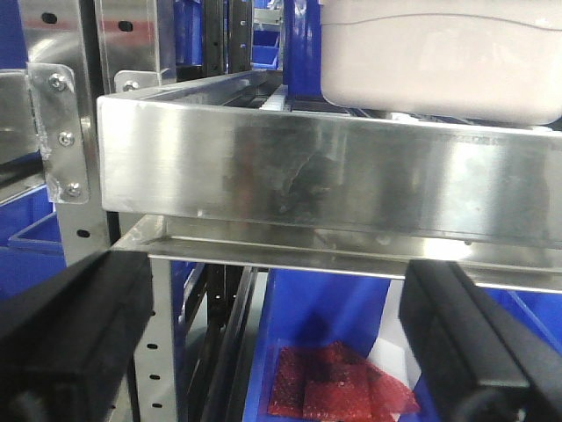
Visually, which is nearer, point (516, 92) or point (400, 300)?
point (400, 300)

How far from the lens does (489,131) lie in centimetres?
23.6

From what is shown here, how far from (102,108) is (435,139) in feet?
0.586

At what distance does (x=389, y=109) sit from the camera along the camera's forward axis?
0.501 m

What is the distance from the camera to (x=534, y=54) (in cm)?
43.5

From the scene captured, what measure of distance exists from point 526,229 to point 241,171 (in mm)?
165

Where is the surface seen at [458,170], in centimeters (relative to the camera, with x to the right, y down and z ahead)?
(10.2, -1.3, 24.1)

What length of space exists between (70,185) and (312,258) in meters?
0.241

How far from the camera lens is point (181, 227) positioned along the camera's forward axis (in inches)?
11.19

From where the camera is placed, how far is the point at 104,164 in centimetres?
24.4

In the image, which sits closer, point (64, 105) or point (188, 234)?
point (188, 234)

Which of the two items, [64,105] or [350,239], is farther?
[64,105]

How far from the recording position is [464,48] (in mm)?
450

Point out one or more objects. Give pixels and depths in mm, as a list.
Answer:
- bin (443, 57): 459 mm

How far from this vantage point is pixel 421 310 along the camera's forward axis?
3.92 inches

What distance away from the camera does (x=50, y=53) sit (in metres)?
0.342

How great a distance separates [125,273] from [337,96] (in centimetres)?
44.7

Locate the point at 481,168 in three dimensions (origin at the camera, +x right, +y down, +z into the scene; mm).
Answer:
(115, -14, 241)
